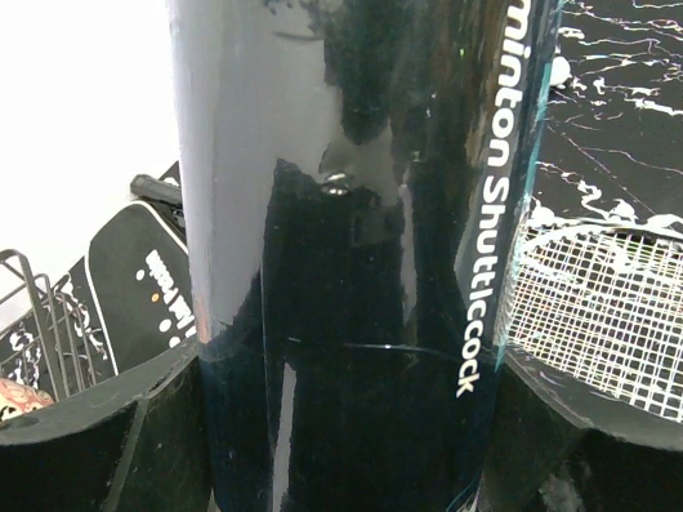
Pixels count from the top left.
Looking at this photo, what's the depth of the spot at x=398, y=473? A rough figure will do.
Answer: roughly 9 cm
Looking at this photo, what's the depth of the spot at x=610, y=344? A rough figure will do.
Answer: roughly 34 cm
Which is nearest the camera out of the spot at x=603, y=289 and the spot at x=168, y=261?
Answer: the spot at x=603, y=289
How far is the spot at x=367, y=225 from where the picture was taken? A rough figure will do.
Answer: roughly 8 cm
how far the spot at x=603, y=289 from the spot at x=168, y=261
A rough figure will do.
Answer: roughly 39 cm
How far does the spot at x=233, y=21 lie from the point of view of this shot? A rough figure will do.
Answer: roughly 7 cm
Work out how far the spot at x=340, y=325 is from the camera's viewpoint. A rough figure will do.
Answer: roughly 8 cm
